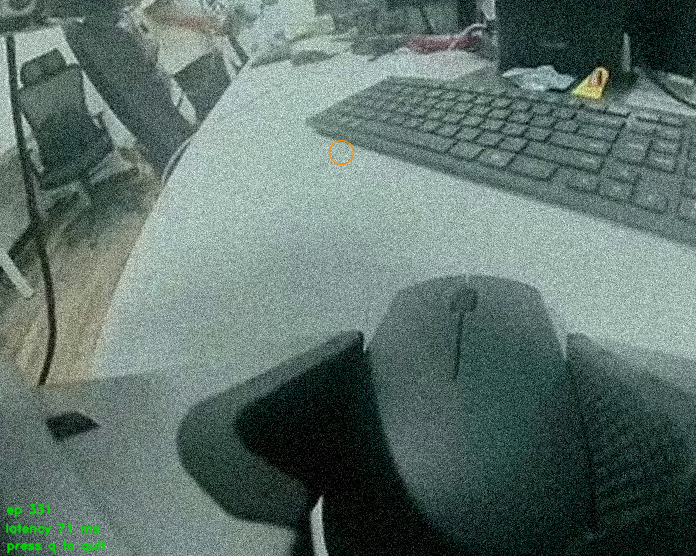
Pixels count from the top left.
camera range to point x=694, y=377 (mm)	52
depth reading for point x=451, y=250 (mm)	160
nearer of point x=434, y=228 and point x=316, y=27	point x=434, y=228
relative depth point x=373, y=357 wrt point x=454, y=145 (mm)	-90
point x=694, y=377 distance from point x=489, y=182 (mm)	160
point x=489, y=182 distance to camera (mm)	186
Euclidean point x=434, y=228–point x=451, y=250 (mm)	21
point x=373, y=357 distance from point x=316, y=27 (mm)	2228
